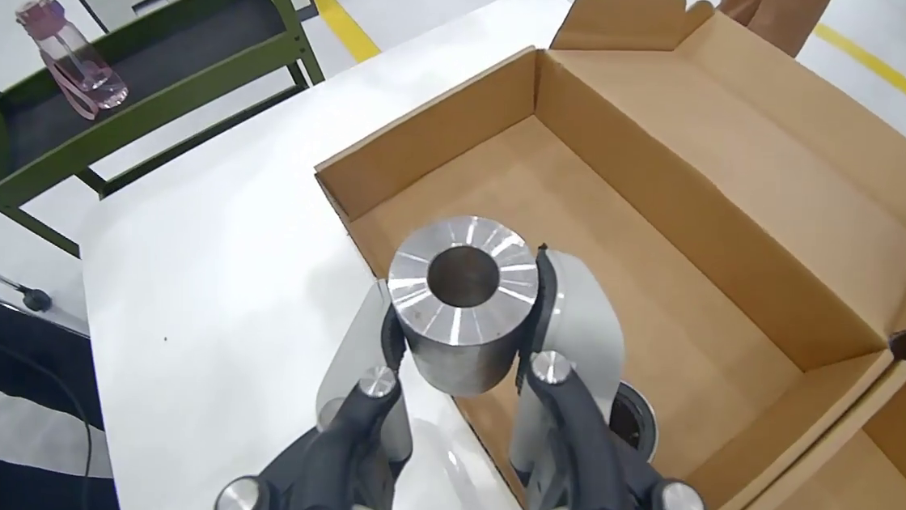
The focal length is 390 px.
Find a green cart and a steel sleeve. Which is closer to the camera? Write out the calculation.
Green cart: at (135, 57), depth: about 80.7 cm
Steel sleeve: at (459, 348), depth: about 9.9 cm
Compare the depths: 9.9 < 80.7
Closer to the camera: steel sleeve
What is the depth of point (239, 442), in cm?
27.6
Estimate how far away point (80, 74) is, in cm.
69.4
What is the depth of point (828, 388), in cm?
20.1
